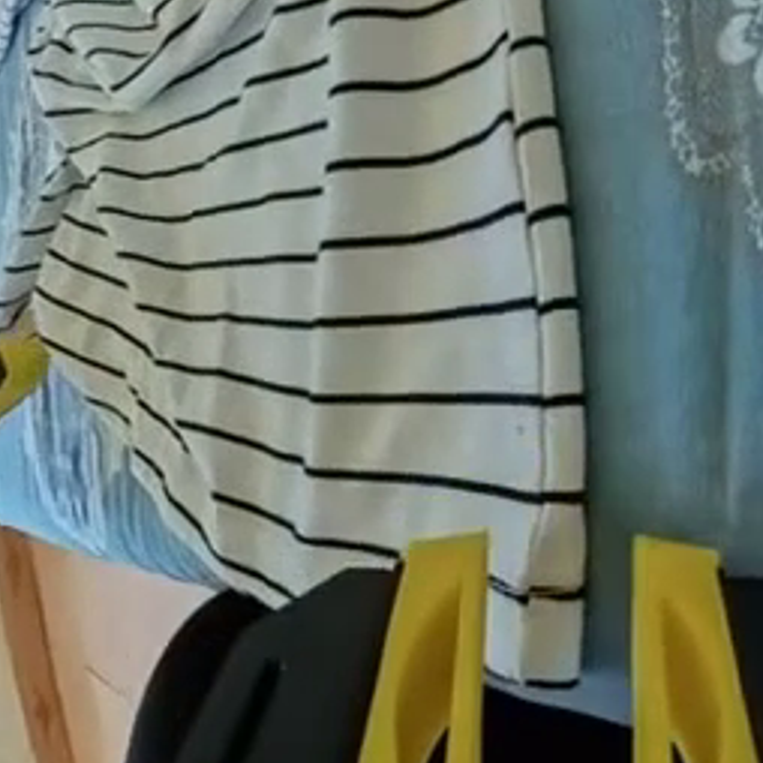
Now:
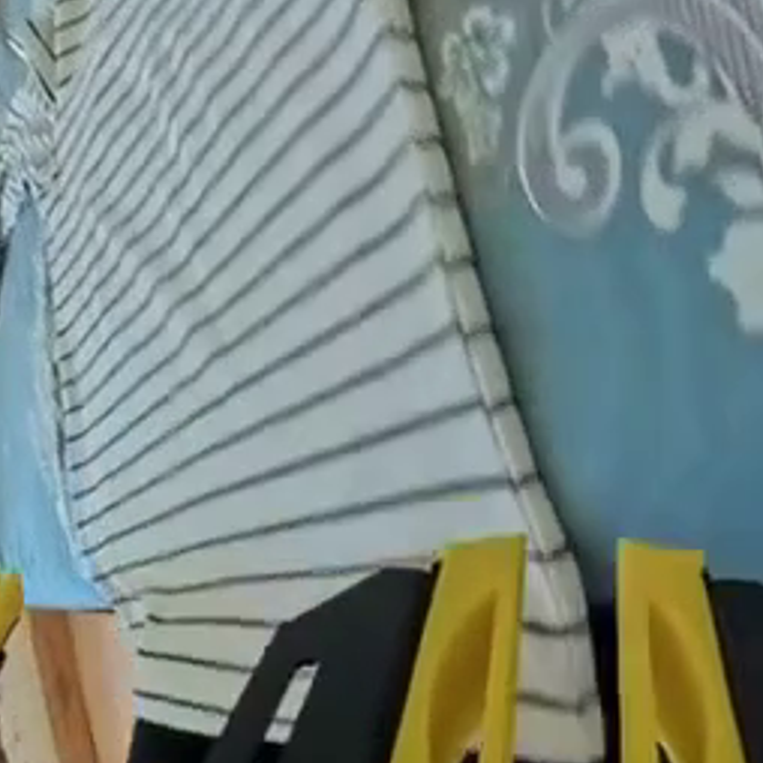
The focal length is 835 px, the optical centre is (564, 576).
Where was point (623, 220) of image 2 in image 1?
out of view
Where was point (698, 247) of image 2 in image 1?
out of view
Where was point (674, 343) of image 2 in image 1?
out of view
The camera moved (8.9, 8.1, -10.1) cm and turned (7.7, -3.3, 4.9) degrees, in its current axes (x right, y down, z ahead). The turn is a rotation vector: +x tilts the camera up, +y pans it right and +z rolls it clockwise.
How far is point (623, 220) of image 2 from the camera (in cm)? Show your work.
In image 1: out of view, so can't triangulate
Depth: about 24.0 cm
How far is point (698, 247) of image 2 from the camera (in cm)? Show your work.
In image 1: out of view, so can't triangulate
Depth: about 22.2 cm
